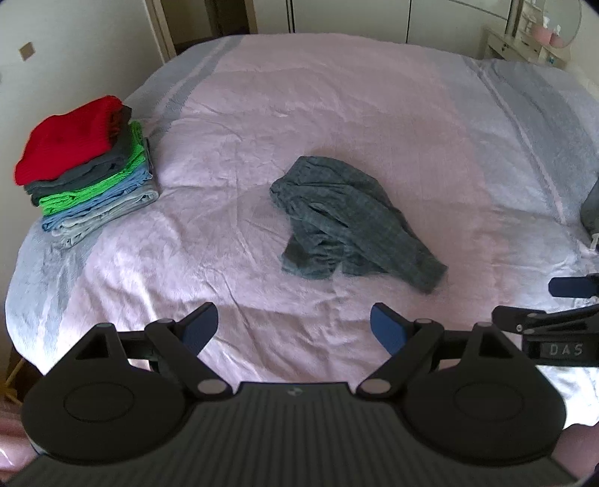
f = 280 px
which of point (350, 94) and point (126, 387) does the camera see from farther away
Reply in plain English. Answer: Looks like point (350, 94).
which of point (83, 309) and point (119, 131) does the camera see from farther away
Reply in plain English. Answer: Looks like point (119, 131).
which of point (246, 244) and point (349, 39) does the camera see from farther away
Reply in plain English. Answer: Looks like point (349, 39).
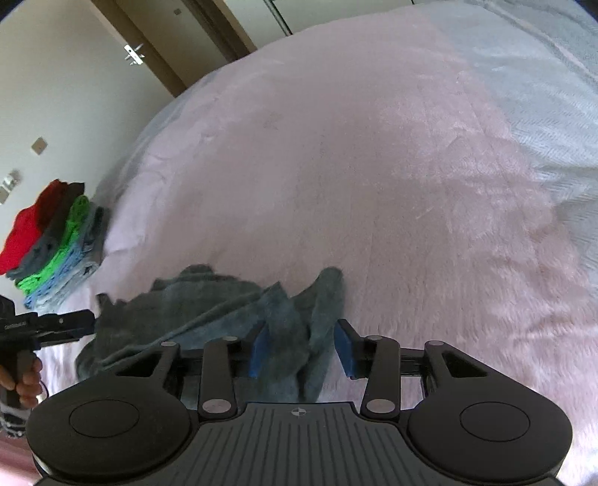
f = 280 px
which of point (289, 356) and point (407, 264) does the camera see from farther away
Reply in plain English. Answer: Looks like point (407, 264).
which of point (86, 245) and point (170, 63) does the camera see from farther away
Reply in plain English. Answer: Looks like point (170, 63).
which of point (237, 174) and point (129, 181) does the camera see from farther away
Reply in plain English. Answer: Looks like point (129, 181).
